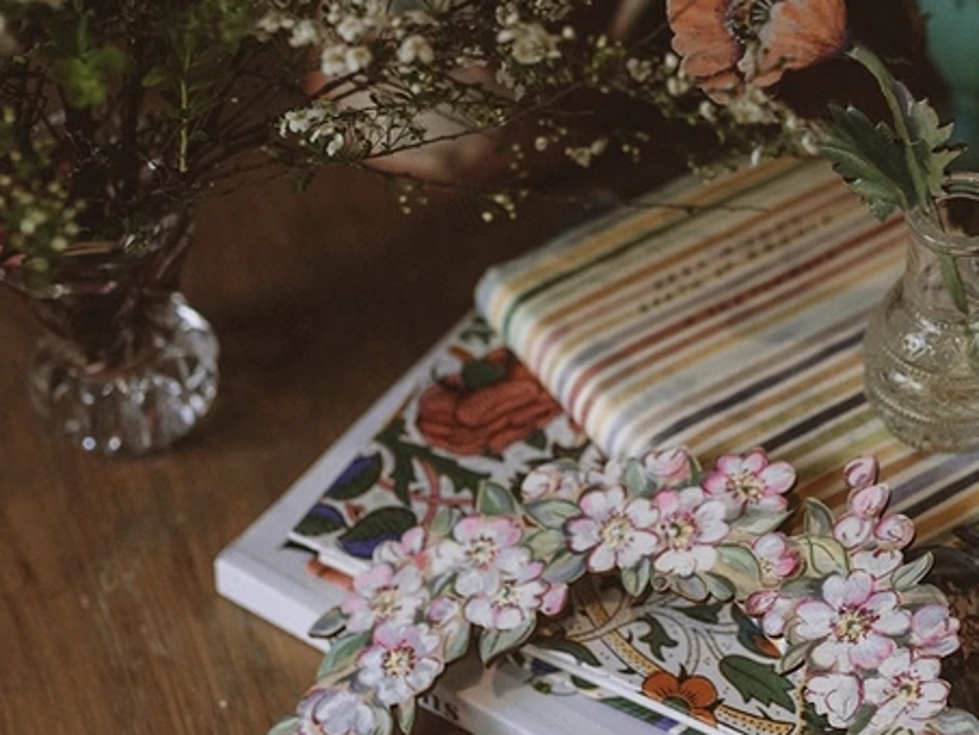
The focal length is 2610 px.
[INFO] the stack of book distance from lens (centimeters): 88.8
